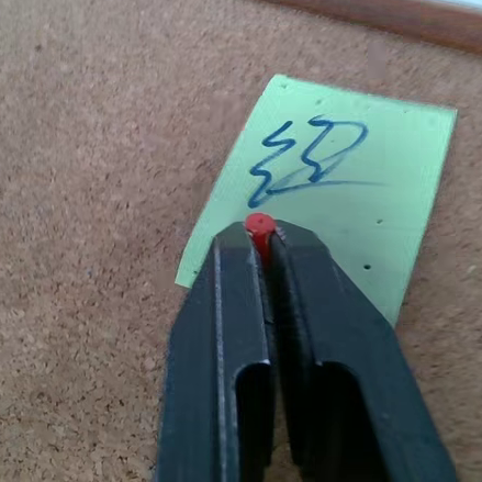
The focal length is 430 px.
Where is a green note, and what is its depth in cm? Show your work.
Location: (342, 191)
Endpoints: (217, 178), (427, 220)
Apparent size = √((427 - 217)² + (220 - 178)²) = 214 px
True size ≈ 5.6 cm
Distance = focal length · true size / apparent size = 430 · 5.6 / 214 = 11.3 cm
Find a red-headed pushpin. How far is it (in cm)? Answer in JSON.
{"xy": [258, 225], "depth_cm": 9.8}
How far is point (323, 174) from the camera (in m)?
0.117
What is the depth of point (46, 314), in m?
0.113
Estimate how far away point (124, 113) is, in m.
0.147
